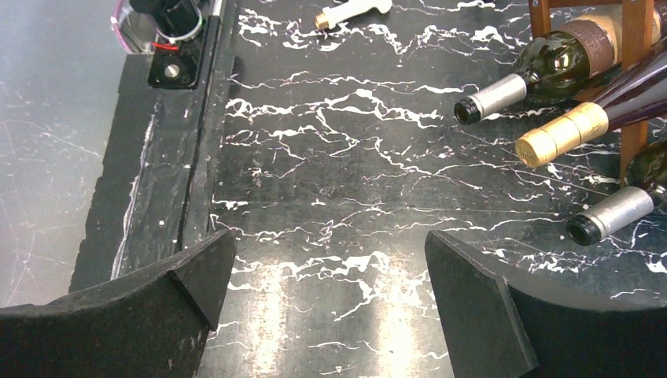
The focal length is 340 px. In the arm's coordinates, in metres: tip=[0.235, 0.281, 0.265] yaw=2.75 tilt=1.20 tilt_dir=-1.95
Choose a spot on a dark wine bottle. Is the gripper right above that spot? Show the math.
Dark wine bottle: pixel (570, 55)
Spot straight below the gripper: (337, 281)
Error right in the picture ≈ 0.234 m
Error up in the picture ≈ 0.204 m
Picture right, in the arm's axes = (cos(yaw), sin(yaw)) = (cos(2.75), sin(2.75)) = (-0.924, 0.382)
Picture up, in the arm's axes = (-sin(yaw), cos(yaw)) = (-0.382, -0.924)
Move = error right · picture right + error up · picture up = 0.234 · (-0.924, 0.382) + 0.204 · (-0.382, -0.924) = (-0.294, -0.099) m
Goal = tip + move = (0.235, 0.281) + (-0.294, -0.099) = (-0.059, 0.182) m
Distance to move = √((-0.294)² + (-0.099)²) = 0.310 m
Lined up (within 0.02 m)? 0.310 ≥ 0.02, so no
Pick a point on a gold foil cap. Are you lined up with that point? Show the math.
Gold foil cap: pixel (582, 124)
Spot straight below the gripper: (337, 281)
Error right in the picture ≈ 0.195 m
Error up in the picture ≈ 0.104 m
Picture right, in the arm's axes = (cos(yaw), sin(yaw)) = (cos(2.75), sin(2.75)) = (-0.924, 0.382)
Picture up, in the arm's axes = (-sin(yaw), cos(yaw)) = (-0.382, -0.924)
Move = error right · picture right + error up · picture up = 0.195 · (-0.924, 0.382) + 0.104 · (-0.382, -0.924) = (-0.220, -0.022) m
Goal = tip + move = (0.235, 0.281) + (-0.220, -0.022) = (0.015, 0.259) m
Distance to move = √((-0.220)² + (-0.022)²) = 0.221 m
Lined up (within 0.02 m)? 0.221 ≥ 0.02, so no
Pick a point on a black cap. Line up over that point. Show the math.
Black cap: pixel (584, 232)
Spot straight below the gripper: (337, 281)
Error right in the picture ≈ 0.222 m
Error up in the picture ≈ 0.032 m
Picture right, in the arm's axes = (cos(yaw), sin(yaw)) = (cos(2.75), sin(2.75)) = (-0.924, 0.382)
Picture up, in the arm's axes = (-sin(yaw), cos(yaw)) = (-0.382, -0.924)
Move = error right · picture right + error up · picture up = 0.222 · (-0.924, 0.382) + 0.032 · (-0.382, -0.924) = (-0.217, 0.055) m
Goal = tip + move = (0.235, 0.281) + (-0.217, 0.055) = (0.018, 0.336) m
Distance to move = √((-0.217)² + 0.055²) = 0.224 m
Already lined up (within 0.02 m)? 0.224 ≥ 0.02, so no
